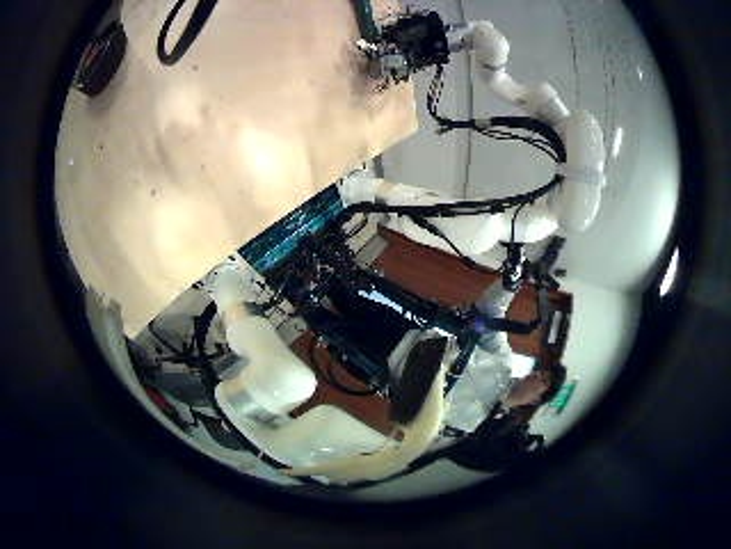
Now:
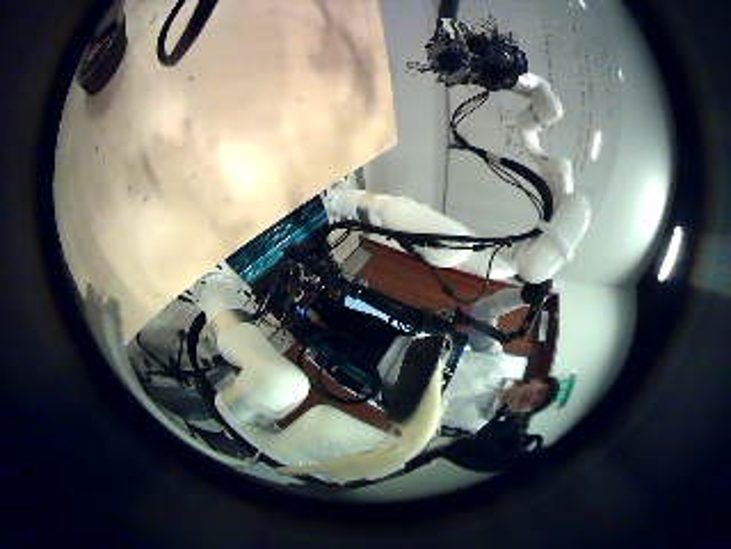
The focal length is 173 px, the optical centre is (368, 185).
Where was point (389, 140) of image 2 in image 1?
[408, 127]
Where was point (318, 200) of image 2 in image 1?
[334, 188]
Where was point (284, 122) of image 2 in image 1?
[296, 108]
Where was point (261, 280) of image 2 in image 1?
[275, 270]
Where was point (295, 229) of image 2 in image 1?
[311, 218]
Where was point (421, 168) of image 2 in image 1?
[441, 156]
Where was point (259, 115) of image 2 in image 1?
[269, 102]
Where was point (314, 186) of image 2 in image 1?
[331, 170]
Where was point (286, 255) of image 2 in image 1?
[301, 245]
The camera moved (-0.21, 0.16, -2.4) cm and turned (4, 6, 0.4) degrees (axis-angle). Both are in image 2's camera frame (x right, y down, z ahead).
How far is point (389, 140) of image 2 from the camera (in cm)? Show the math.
Match in image 1: (408, 127)
Lens distortion: small
Corrected for the turn = (408, 127) rotated by (-4, -6, -0.4) degrees = (388, 141)
Shift in x = 388 - 389 = -1 px, too small to triangulate
Depth by eye ~ 74.2 cm
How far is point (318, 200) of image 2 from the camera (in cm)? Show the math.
Match in image 1: (334, 188)
Lens distortion: small
Corrected for the turn = (334, 188) rotated by (-4, -6, -0.4) degrees = (315, 201)
Shift in x = 315 - 318 = -3 px, too small to triangulate
Depth by eye ~ 52.0 cm
